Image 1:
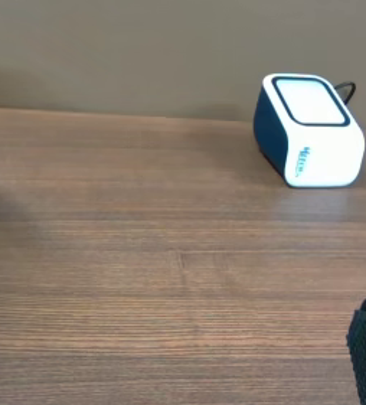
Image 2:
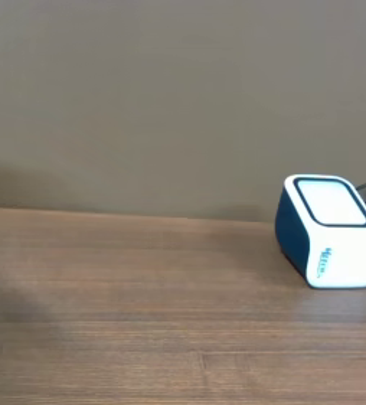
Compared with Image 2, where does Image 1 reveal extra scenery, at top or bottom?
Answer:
Bottom
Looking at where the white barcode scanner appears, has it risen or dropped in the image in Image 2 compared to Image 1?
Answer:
Dropped
